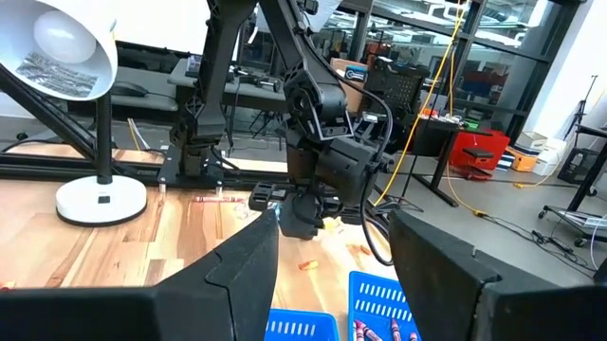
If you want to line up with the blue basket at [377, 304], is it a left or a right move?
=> right
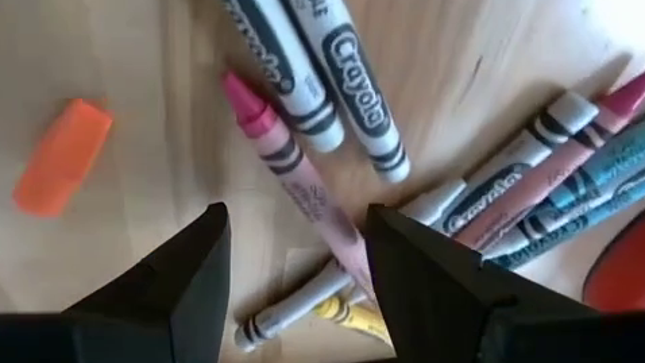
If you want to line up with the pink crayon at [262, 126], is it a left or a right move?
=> left
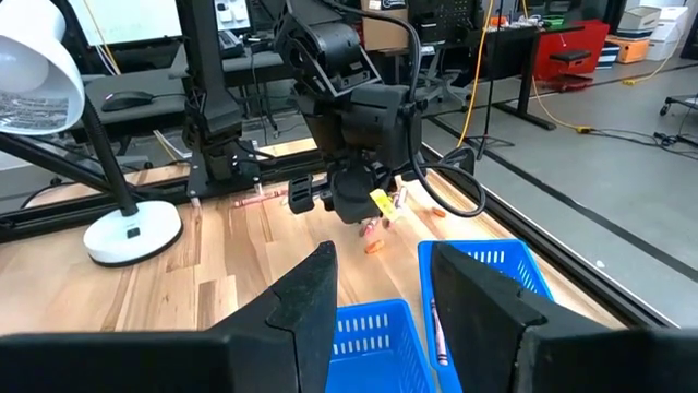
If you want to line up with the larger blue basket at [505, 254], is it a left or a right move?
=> right
